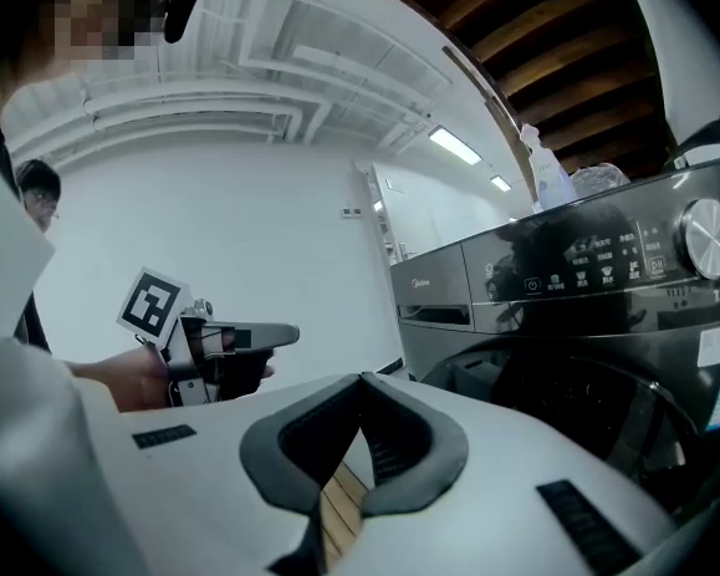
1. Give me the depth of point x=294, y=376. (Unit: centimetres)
It's about 120.7cm away.
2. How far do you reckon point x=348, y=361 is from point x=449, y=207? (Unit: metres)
Roughly 2.498m.
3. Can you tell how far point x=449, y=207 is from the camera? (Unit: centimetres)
Point x=449, y=207 sits about 248.4cm away.
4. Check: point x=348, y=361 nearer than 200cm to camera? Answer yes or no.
Yes
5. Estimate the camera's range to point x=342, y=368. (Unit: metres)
1.394m.
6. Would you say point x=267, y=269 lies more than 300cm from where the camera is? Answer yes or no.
No
